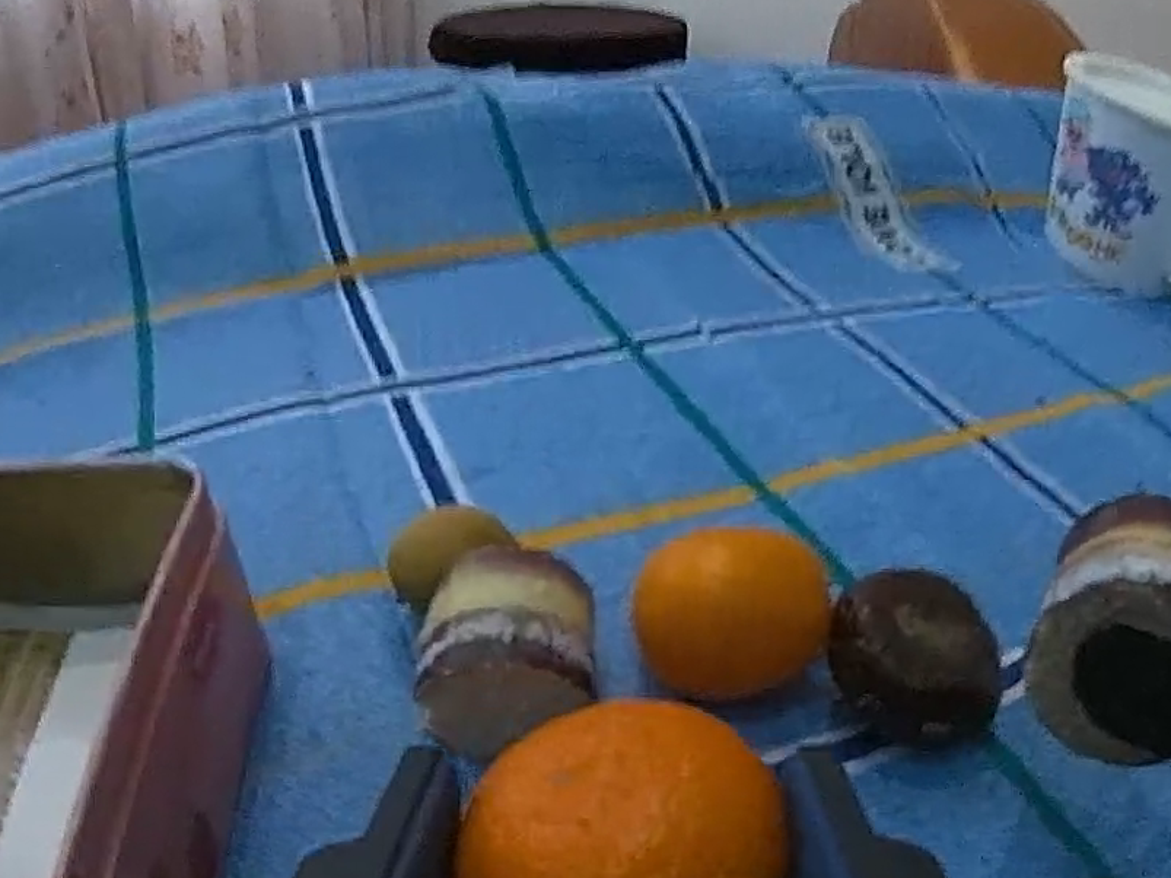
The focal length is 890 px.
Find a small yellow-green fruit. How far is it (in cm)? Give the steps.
Pixel: (451, 543)
Endpoints: (389, 585), (493, 517)
Size in pixels = √((493 − 389)² + (585 − 517)²) = 124 px
Real size ≈ 2.6 cm
Depth = focal length × real size / size in pixels = 890 × 2.6 / 124 = 18.7 cm
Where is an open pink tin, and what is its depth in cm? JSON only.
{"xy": [152, 658], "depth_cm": 12.4}
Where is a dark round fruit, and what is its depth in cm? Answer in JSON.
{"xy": [912, 658], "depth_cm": 15.8}
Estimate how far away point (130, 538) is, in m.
0.168
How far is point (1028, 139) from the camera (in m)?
0.414
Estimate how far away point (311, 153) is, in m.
0.313
